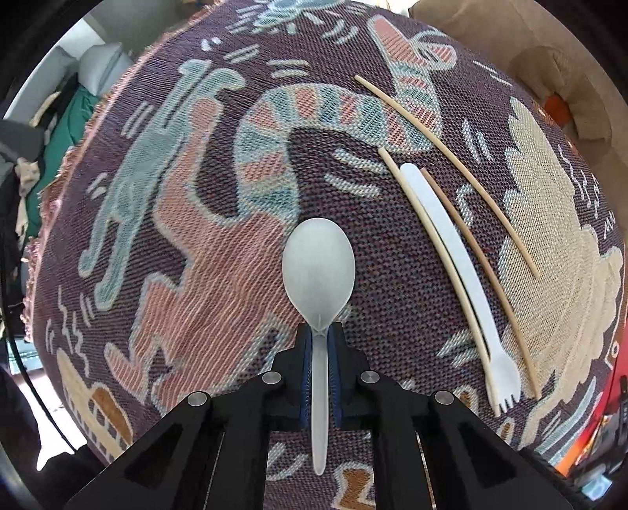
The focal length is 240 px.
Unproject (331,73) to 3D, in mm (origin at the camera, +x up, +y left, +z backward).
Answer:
(154, -11, -143)

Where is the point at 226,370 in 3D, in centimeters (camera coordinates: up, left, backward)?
(-6.4, 5.8, -13.7)

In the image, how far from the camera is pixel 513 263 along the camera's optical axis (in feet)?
0.420

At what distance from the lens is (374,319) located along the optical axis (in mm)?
133

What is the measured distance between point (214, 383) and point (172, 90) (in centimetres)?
26.0

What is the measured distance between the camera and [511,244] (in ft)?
0.422

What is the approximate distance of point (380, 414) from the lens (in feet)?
0.200

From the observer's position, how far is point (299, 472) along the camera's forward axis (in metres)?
0.131

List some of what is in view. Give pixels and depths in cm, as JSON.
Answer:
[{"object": "patterned cloth", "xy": [196, 243], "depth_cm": 14.2}, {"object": "white plastic spoon", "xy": [318, 267], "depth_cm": 11.4}, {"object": "white plastic fork", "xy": [459, 251], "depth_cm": 13.0}]

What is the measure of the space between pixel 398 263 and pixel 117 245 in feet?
0.696

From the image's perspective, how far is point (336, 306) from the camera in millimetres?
115

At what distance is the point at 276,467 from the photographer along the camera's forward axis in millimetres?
132

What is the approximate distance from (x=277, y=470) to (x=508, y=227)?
24.3 cm

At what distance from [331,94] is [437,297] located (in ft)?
0.512

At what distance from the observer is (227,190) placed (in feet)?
0.467
